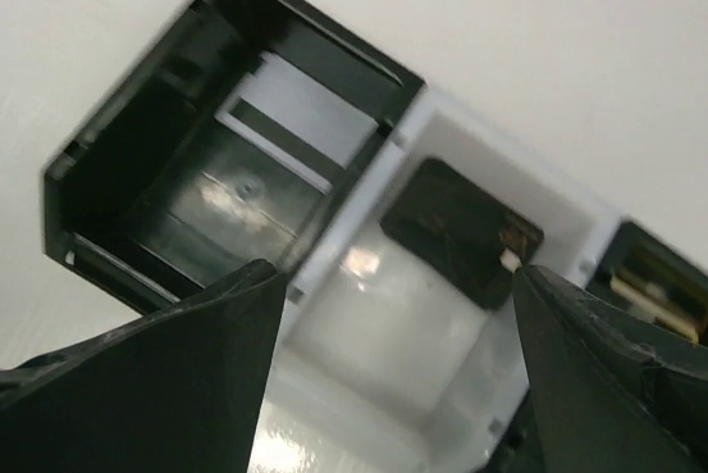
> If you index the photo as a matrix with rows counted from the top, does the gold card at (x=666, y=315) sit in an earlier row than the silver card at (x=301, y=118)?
No
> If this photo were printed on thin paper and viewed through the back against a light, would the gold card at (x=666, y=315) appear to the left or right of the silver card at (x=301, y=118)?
Left
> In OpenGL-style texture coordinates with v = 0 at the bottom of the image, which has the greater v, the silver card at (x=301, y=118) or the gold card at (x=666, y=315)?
The silver card
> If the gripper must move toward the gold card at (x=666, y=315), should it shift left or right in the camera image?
Right
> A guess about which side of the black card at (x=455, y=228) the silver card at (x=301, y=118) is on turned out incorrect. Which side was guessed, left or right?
Right
